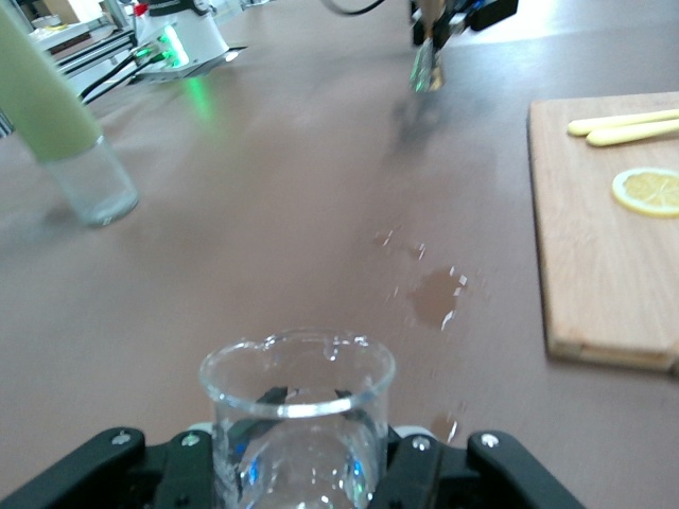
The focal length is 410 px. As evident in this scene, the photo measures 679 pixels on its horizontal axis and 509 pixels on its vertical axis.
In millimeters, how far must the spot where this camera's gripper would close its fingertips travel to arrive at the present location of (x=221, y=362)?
82

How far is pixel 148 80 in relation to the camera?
938 mm

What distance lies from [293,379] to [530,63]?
1.937 feet

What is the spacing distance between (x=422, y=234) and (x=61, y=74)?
39.1 cm

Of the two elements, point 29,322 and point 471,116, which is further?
point 471,116

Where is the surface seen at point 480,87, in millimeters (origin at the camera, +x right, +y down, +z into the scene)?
(188, -231, 557)

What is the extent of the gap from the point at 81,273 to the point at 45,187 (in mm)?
275

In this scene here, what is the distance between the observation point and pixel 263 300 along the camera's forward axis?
1.078 ft

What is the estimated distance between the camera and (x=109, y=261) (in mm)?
413

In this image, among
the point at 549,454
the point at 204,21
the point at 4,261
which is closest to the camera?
the point at 549,454

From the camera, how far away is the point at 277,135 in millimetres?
565

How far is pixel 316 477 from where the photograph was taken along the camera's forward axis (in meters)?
0.128

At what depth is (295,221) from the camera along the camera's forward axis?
40.2 centimetres

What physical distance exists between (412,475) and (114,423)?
24.4 cm

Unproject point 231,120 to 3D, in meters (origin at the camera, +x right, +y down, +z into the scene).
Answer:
(-0.173, -0.213, 0.640)

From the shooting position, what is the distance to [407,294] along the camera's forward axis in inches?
11.96

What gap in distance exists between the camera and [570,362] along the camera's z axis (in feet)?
0.786

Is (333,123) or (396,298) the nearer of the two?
(396,298)

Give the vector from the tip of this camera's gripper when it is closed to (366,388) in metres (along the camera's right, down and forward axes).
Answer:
(0.023, 0.004, 0.035)

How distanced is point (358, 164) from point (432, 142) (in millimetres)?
89

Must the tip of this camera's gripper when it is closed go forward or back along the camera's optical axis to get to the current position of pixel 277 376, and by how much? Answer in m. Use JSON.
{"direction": "forward", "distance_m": 0.042}

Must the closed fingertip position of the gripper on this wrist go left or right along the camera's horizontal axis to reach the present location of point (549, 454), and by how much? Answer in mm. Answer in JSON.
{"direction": "right", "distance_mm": 115}

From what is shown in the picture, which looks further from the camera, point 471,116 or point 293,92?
point 293,92

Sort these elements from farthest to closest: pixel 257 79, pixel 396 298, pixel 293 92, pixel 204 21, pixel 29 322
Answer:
1. pixel 204 21
2. pixel 257 79
3. pixel 293 92
4. pixel 29 322
5. pixel 396 298

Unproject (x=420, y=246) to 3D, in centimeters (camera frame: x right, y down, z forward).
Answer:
(6.5, -0.8, 34.0)

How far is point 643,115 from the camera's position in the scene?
1.246 ft

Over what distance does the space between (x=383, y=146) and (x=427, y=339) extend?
27.8 centimetres
